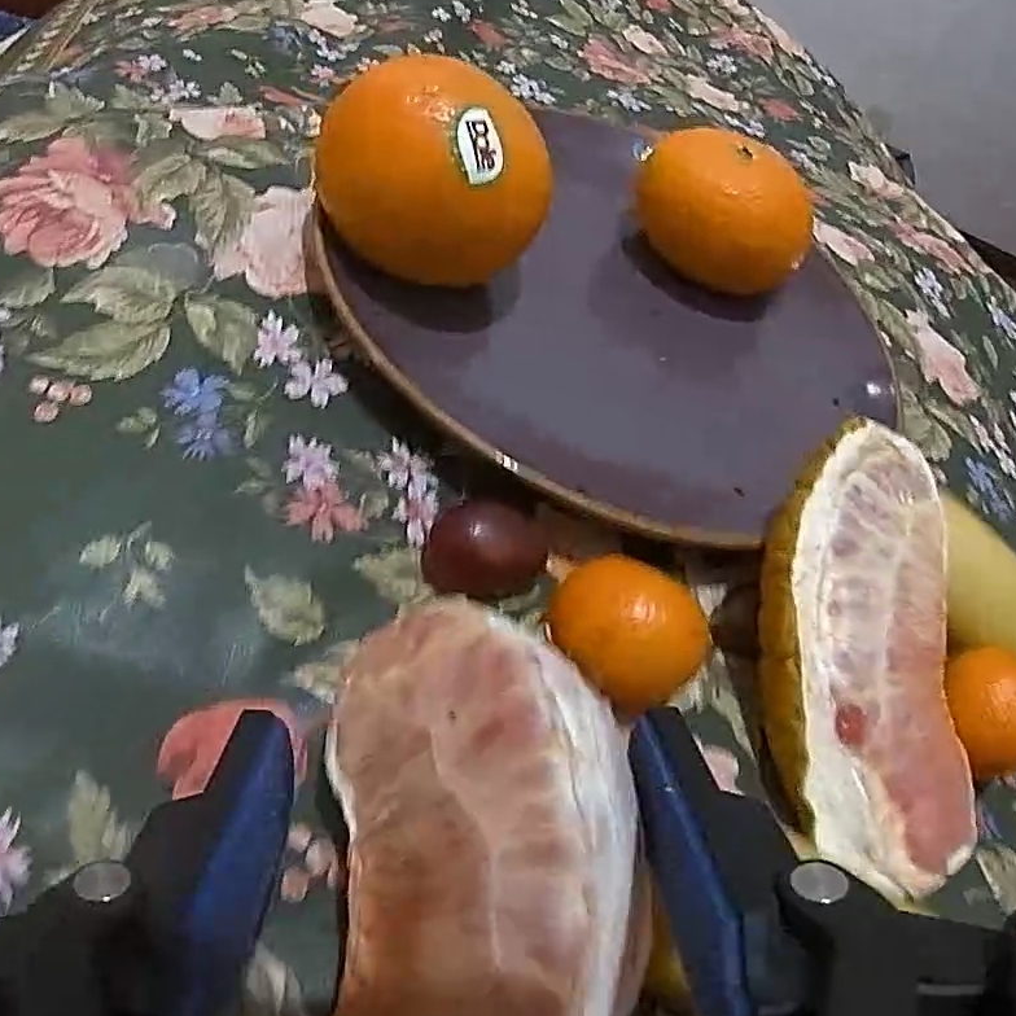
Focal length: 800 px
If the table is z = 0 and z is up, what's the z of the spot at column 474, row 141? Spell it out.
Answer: Forty-eight millimetres
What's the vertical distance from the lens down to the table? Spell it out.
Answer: One hundred thirty-eight millimetres
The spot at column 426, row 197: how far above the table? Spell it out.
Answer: Thirty-six millimetres
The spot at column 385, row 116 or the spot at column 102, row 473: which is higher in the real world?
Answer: The spot at column 385, row 116
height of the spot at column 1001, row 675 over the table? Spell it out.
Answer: Twenty-three millimetres
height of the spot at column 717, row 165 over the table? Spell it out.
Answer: Forty millimetres
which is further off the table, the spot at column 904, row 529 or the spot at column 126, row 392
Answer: The spot at column 904, row 529
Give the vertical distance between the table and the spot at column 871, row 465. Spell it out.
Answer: Thirty-five millimetres
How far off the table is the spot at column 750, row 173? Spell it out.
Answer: Forty-two millimetres
